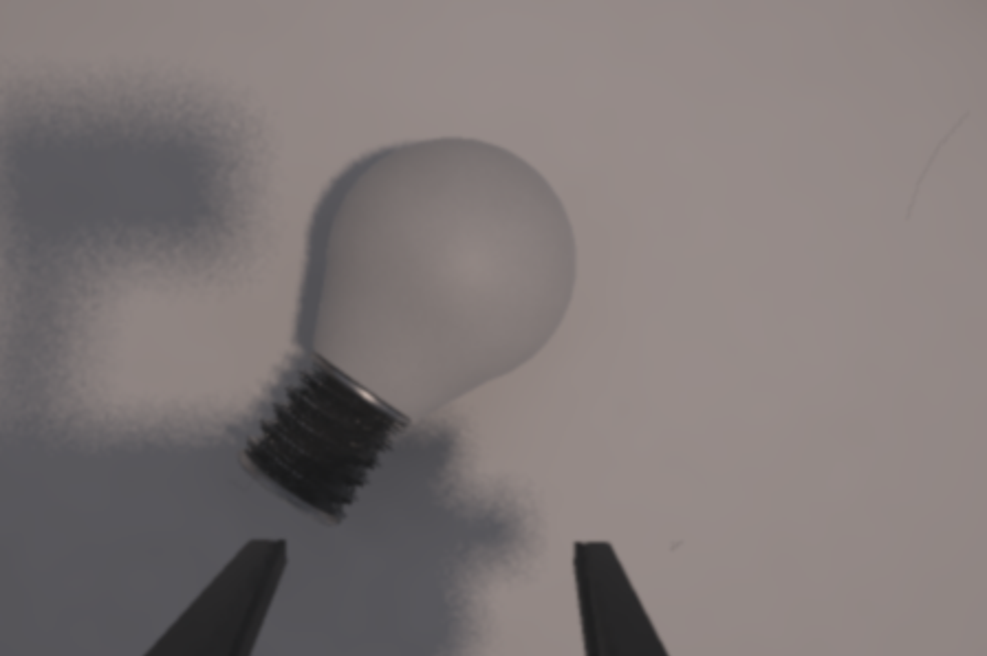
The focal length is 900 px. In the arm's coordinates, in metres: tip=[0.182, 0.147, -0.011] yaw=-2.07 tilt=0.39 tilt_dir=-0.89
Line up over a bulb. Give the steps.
Bulb: at (417, 311)
Spot straight below the gripper: (404, 477)
Offset right in the image: about -0.001 m
Offset up in the image: about 0.038 m
Image right, in the arm's axes = (cos(yaw), sin(yaw)) = (cos(-2.07), sin(-2.07)) = (-0.479, -0.878)
Image up, in the arm's axes = (-sin(yaw), cos(yaw)) = (0.878, -0.479)
Move = offset right * image right + offset up * image up = -0.001 * (-0.479, -0.878) + 0.038 * (0.878, -0.479) = (0.034, -0.017) m
New position = tip + move = (0.182, 0.147) + (0.034, -0.017) = (0.216, 0.130) m
Length of the move = sqrt(0.034^2 + (-0.017)^2) = 0.038 m
Already lined up (within 0.02 m)? 0.038 >= 0.02, so no
